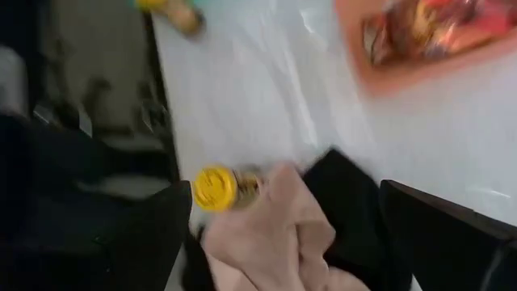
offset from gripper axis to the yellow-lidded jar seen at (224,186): Left: 5 cm and down: 8 cm.
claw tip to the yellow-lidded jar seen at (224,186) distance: 17 cm.
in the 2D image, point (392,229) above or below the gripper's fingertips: Below.
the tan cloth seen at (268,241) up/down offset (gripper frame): Down: 17 cm.
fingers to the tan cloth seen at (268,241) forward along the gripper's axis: 16 cm.
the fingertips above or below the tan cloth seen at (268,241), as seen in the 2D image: Above.
